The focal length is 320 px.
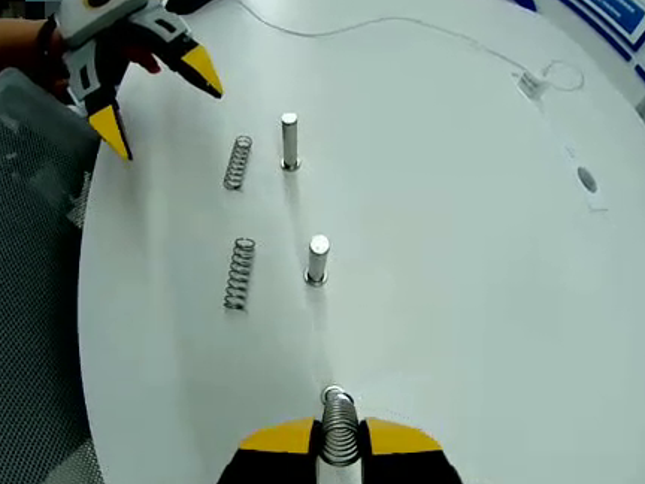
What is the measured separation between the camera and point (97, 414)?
176 mm

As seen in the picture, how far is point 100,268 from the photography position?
227mm

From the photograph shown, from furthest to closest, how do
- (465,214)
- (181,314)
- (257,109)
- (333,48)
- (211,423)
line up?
1. (333,48)
2. (257,109)
3. (465,214)
4. (181,314)
5. (211,423)

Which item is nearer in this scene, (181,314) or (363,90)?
(181,314)

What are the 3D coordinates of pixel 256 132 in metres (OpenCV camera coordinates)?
(-0.066, -0.108, 0.293)

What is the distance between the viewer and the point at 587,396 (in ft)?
0.646

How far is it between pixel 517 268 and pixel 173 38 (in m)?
0.355

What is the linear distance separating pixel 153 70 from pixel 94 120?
11.0 cm

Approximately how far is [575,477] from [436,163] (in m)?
0.351

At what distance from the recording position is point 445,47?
403mm

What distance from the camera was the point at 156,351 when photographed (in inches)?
7.98

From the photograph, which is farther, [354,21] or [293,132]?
[354,21]

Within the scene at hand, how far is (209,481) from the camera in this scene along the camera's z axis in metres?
0.165

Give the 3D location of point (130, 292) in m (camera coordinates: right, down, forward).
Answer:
(-0.157, 0.037, 0.220)

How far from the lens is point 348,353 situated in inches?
8.34

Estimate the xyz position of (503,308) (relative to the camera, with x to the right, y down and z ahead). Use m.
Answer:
(0.154, 0.054, 0.232)

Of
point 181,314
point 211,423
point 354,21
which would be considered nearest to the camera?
point 211,423

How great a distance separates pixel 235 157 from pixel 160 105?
14.7cm

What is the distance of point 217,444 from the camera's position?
0.584 ft

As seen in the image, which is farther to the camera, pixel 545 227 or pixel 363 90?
pixel 363 90

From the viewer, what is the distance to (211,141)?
28.6cm

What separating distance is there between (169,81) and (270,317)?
32.6 centimetres

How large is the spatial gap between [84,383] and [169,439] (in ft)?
0.298
